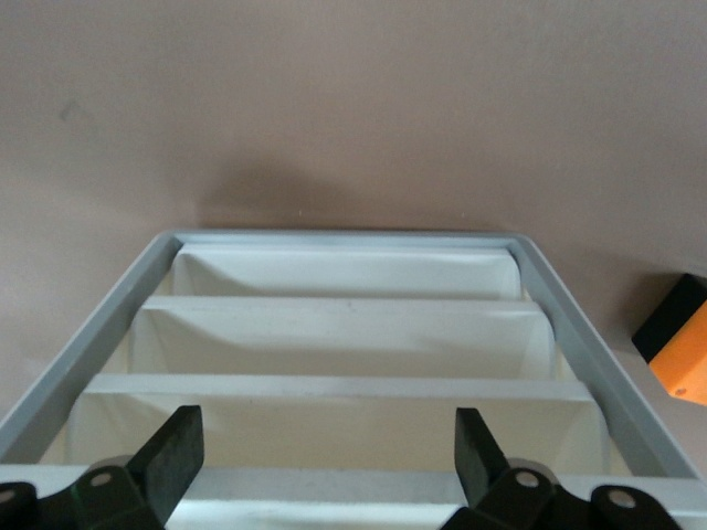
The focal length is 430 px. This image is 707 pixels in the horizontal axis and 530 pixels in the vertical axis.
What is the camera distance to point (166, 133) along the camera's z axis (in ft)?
1.000

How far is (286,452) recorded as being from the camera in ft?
0.737

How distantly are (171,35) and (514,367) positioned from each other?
1.003 ft

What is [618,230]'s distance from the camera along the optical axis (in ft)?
1.053

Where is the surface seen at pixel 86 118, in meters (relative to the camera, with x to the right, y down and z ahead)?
(-0.193, -0.108, 0.304)

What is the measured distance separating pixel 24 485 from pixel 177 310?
0.171 metres

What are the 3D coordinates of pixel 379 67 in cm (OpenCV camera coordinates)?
(1.4, -13.0, 27.4)

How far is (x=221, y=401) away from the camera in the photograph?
0.209m

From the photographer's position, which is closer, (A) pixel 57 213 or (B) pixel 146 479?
(B) pixel 146 479

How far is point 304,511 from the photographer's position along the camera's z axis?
15.1 cm

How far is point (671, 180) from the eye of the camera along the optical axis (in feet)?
0.981

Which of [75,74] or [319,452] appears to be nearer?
[319,452]

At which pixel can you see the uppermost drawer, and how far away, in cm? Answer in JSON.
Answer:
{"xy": [331, 493], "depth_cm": 15.3}

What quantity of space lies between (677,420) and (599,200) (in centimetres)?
27.0

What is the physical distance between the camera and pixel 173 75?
28.4cm

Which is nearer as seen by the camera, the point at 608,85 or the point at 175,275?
the point at 608,85

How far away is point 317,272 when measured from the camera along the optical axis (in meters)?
0.327

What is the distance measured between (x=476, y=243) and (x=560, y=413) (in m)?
0.147
